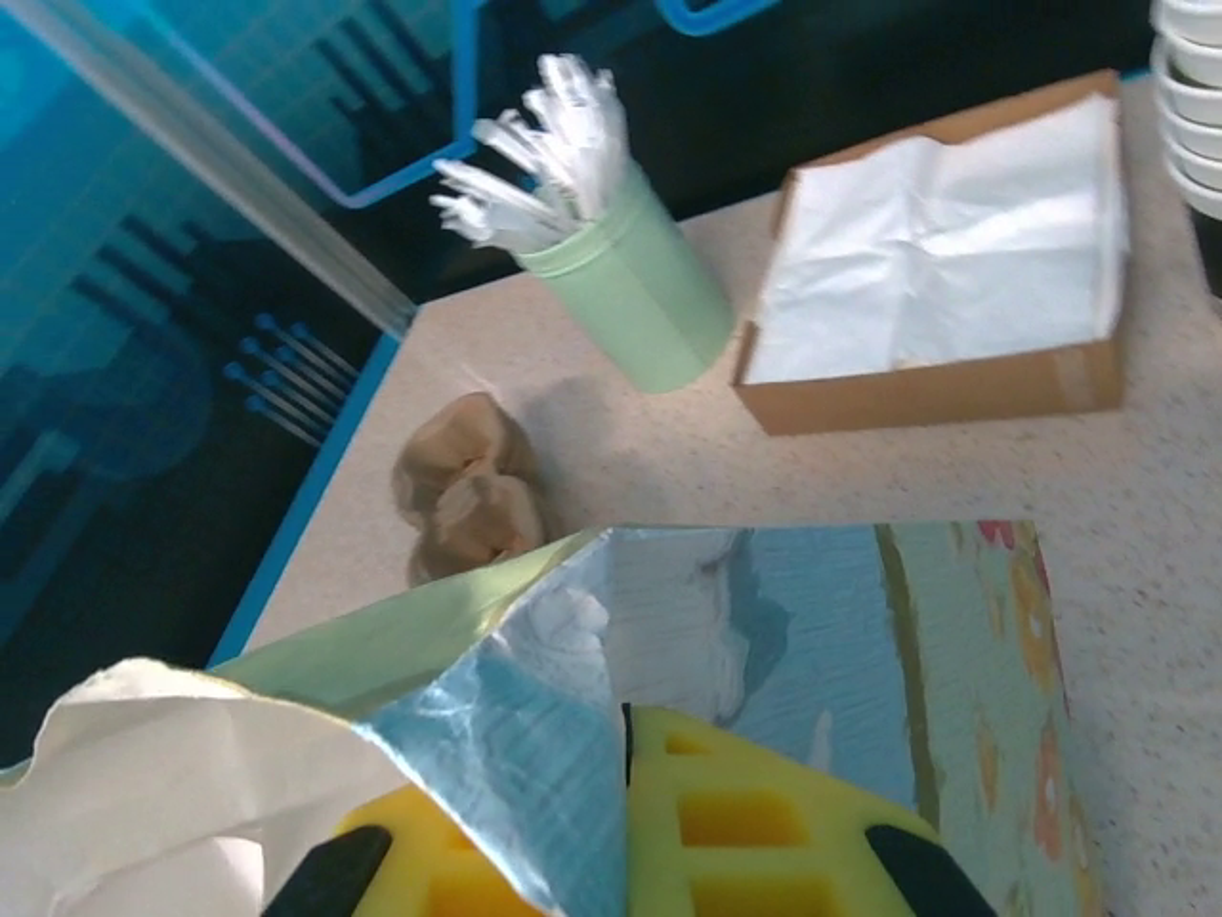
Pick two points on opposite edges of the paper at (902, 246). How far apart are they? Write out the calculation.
Physical size ~ 21.2 cm
Edge pixels: (769, 265), (1123, 215)
Size in pixels = sqrt((1123 - 769)**2 + (265 - 215)**2) = 358 px
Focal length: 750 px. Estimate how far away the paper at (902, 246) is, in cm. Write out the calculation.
Distance from the camera = focal length * physical size / size in pixels = 750 * 21.2 / 358 = 44.4 cm
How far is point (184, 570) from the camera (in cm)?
79.6
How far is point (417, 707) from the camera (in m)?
0.062
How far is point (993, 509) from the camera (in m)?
0.394
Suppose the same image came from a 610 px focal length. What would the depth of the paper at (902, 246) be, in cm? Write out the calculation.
Distance from the camera = focal length * physical size / size in pixels = 610 * 21.2 / 358 = 36.1 cm
